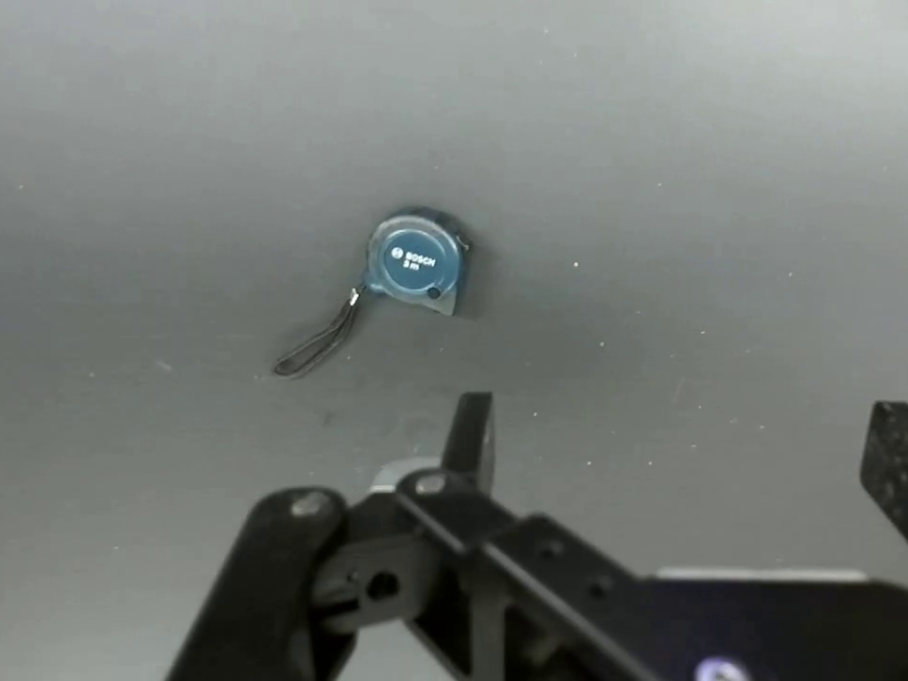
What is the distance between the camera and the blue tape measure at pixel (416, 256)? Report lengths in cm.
approx. 43.0cm

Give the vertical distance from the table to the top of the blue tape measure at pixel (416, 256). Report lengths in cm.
approx. 3.6cm

